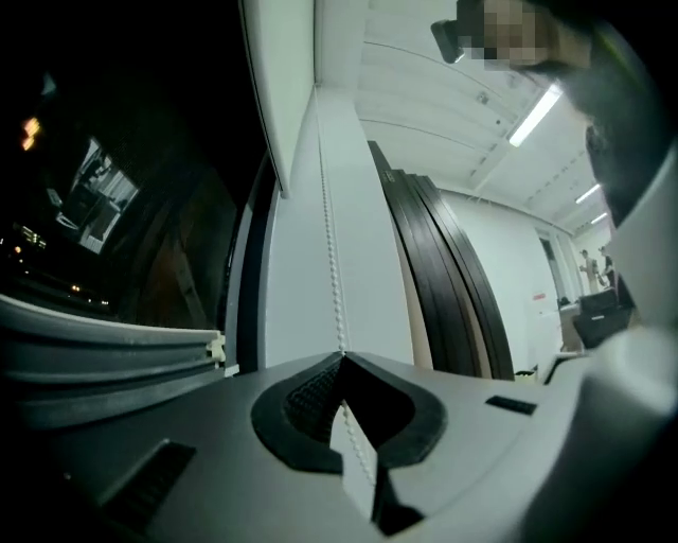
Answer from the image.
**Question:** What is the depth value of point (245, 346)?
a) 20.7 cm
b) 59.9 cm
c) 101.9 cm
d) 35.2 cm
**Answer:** a

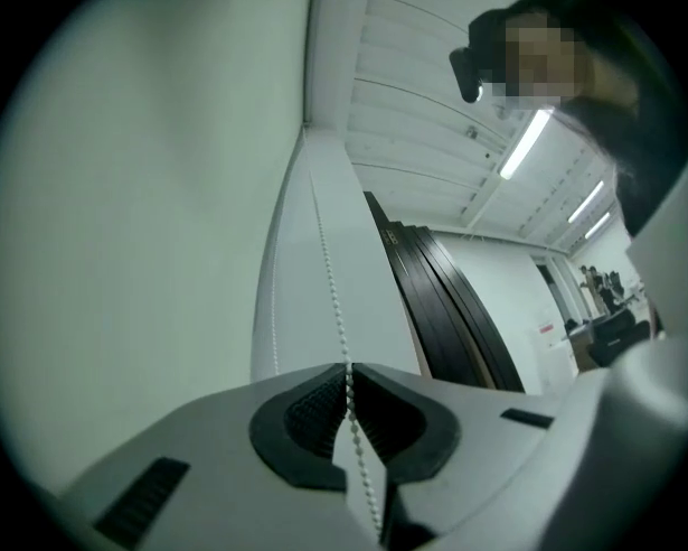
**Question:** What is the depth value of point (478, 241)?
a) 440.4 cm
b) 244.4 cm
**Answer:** b

